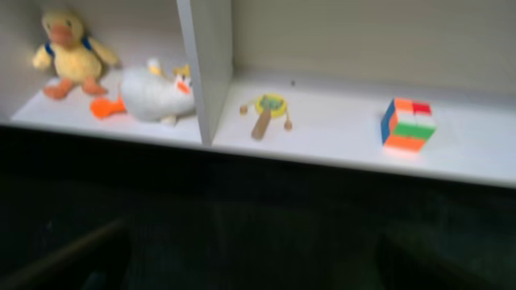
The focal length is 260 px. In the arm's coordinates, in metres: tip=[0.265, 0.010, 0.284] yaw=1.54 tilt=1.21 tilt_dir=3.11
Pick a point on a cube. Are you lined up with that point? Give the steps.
Cube: at (407, 124)
Going straight down, the gripper lands: below the image
Gap right in the image: about 0.198 m
Gap up in the image: about 0.218 m
Image right, in the arm's axes = (cos(yaw), sin(yaw)) = (cos(1.54), sin(1.54)) = (0.031, 1.000)
Image up, in the arm's axes = (-sin(yaw), cos(yaw)) = (-1.000, 0.031)
Move = gap right * image right + gap up * image up = 0.198 * (0.031, 1.000) + 0.218 * (-1.000, 0.031) = (-0.212, 0.205) m
Target = tip + move = (0.265, 0.010) + (-0.212, 0.205) = (0.053, 0.215) m
Length of the move = sqrt((-0.212)^2 + 0.205^2) = 0.295 m
Lined up (within 0.02 m)? 0.295 >= 0.02, so no
